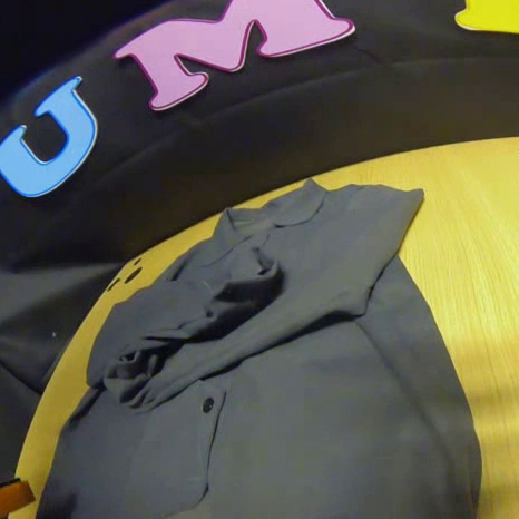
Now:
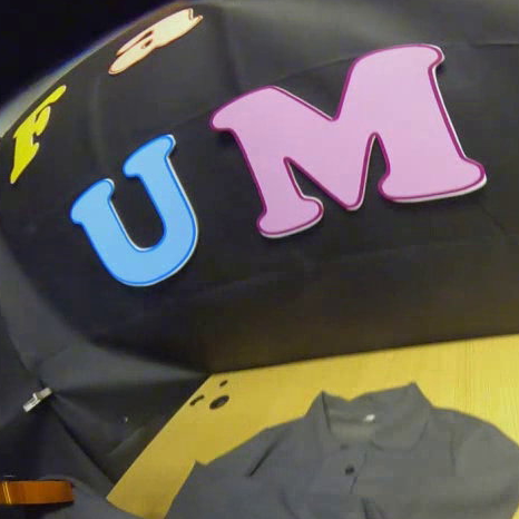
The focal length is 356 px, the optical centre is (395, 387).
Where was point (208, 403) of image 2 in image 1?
[124, 281]
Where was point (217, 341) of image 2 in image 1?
[125, 222]
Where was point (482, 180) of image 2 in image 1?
[352, 29]
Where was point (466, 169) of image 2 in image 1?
[336, 25]
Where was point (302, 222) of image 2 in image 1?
[189, 91]
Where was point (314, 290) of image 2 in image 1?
[206, 144]
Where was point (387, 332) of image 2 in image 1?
[281, 170]
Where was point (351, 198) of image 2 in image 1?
[233, 64]
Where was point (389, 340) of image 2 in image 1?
[284, 177]
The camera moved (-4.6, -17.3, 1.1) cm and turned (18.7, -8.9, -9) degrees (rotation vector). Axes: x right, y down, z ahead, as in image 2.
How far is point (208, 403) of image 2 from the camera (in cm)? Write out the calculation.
In image 1: (124, 281)
Lens distortion: too large to triangulate
Estimated depth: about 76.3 cm
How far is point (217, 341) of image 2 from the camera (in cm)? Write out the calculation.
In image 1: (125, 222)
Lens distortion: too large to triangulate
Estimated depth: about 72.9 cm
